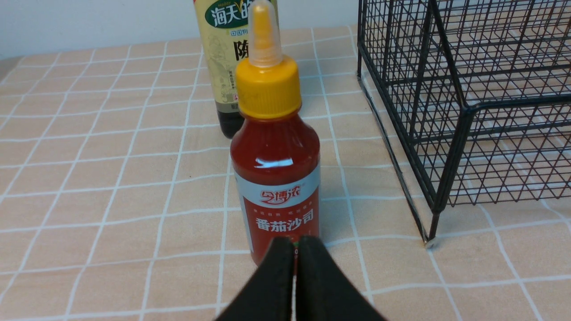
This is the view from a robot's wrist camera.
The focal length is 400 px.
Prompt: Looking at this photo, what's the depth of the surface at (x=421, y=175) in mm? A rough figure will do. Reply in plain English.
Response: From the look of it, the surface at (x=421, y=175) is 299 millimetres from the camera.

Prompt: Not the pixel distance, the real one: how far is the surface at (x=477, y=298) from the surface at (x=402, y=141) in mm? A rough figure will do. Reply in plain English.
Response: Measured in 3D, the distance from the surface at (x=477, y=298) to the surface at (x=402, y=141) is 142 millimetres.

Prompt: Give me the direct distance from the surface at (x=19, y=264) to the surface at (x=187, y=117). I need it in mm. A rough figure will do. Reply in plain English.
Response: Going straight from the surface at (x=19, y=264) to the surface at (x=187, y=117) covers 197 millimetres.

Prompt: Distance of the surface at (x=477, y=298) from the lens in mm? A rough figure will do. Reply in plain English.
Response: The picture puts the surface at (x=477, y=298) at a depth of 252 millimetres.

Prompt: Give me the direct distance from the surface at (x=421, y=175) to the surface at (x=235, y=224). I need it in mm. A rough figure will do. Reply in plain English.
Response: The distance from the surface at (x=421, y=175) to the surface at (x=235, y=224) is 143 millimetres.

